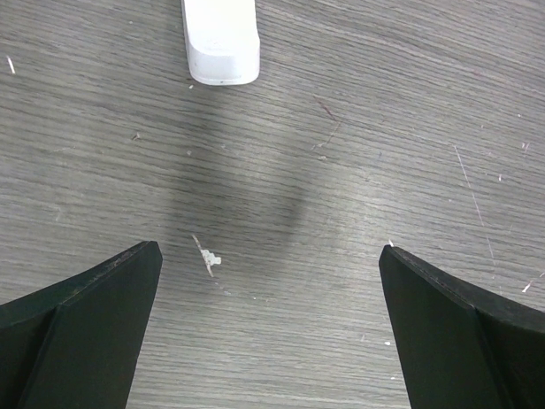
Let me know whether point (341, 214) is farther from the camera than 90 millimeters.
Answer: yes
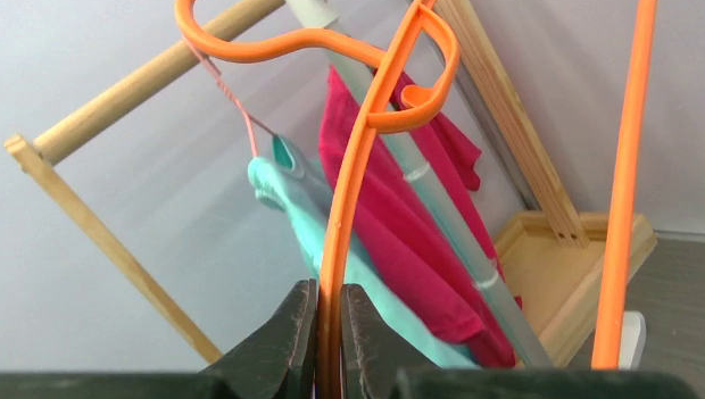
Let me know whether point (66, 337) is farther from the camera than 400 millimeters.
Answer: yes
